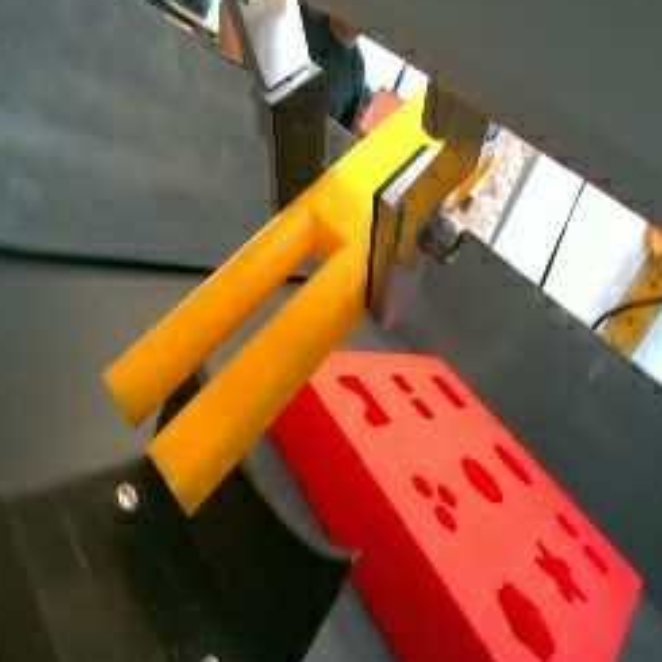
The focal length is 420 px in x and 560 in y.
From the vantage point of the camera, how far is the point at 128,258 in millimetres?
366

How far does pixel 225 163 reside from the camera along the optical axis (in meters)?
0.480

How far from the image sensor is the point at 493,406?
53.6cm

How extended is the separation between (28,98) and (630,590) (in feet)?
1.785

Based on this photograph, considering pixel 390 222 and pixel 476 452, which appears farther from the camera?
pixel 476 452

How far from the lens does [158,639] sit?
0.572ft

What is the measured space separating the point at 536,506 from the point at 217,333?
31.0 cm

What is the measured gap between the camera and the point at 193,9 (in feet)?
12.209

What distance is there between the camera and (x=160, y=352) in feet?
0.389

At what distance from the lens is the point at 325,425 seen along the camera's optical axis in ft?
0.914

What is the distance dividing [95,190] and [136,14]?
15.9cm

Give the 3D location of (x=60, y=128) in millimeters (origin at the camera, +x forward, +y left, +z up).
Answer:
(334, 220, 124)

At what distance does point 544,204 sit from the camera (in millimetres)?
617

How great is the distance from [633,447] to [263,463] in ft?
1.379

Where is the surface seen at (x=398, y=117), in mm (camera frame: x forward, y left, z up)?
(163, -26, 62)

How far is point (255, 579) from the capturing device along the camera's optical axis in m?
0.188

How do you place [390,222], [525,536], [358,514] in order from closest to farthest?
1. [390,222]
2. [358,514]
3. [525,536]

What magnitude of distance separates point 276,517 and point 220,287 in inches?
3.47

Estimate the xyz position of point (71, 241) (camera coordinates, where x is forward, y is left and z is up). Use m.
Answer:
(0.328, 0.207, 0.053)

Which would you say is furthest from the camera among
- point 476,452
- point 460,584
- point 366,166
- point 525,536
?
point 476,452

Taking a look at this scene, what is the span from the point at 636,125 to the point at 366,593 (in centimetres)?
24.2

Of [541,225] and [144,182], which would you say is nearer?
[144,182]

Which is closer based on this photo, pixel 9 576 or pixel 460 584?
pixel 9 576
